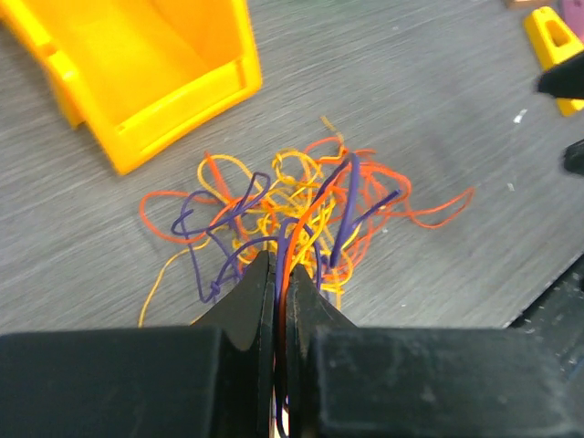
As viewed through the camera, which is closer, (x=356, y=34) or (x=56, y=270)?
(x=56, y=270)

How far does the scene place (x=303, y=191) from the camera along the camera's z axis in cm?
30.7

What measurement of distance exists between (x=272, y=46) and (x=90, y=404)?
346 mm

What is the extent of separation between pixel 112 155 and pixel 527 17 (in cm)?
49.2

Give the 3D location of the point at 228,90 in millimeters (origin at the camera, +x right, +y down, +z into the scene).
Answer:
(-44, -88, 271)

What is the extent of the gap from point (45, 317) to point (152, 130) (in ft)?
0.422

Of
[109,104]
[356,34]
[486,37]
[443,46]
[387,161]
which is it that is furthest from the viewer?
[486,37]

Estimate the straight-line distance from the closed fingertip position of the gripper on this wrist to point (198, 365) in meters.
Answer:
0.110

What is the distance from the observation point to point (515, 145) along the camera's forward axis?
0.408 m

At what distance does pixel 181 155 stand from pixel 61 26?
12.3 centimetres

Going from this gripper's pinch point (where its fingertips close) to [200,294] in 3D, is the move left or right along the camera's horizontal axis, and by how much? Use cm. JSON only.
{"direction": "left", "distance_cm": 5.7}

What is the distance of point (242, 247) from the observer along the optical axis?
27.9cm

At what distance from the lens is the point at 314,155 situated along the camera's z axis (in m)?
0.322

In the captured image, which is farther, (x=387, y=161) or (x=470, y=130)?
(x=470, y=130)

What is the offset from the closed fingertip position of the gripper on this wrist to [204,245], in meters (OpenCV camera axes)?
(-0.057, -0.001, 0.124)

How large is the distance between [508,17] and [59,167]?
50.0 cm

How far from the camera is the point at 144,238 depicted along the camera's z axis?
0.261m

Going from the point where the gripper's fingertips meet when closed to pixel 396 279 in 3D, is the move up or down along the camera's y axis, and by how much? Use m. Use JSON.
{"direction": "down", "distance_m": 0.030}

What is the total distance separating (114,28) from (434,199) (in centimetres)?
29.4

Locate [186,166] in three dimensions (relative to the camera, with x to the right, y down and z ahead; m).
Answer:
(-0.076, -0.038, 0.283)

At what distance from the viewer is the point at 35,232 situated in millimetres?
240

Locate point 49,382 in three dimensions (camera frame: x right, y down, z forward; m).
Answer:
(-0.019, 0.013, 0.031)

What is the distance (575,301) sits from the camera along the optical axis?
378 millimetres

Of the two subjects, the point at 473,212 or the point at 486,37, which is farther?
the point at 486,37

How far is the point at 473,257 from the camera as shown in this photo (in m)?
0.350

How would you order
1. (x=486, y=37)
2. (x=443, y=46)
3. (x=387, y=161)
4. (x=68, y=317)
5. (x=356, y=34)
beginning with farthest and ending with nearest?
(x=486, y=37) > (x=443, y=46) > (x=356, y=34) > (x=387, y=161) > (x=68, y=317)

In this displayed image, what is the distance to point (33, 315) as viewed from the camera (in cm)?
22.9
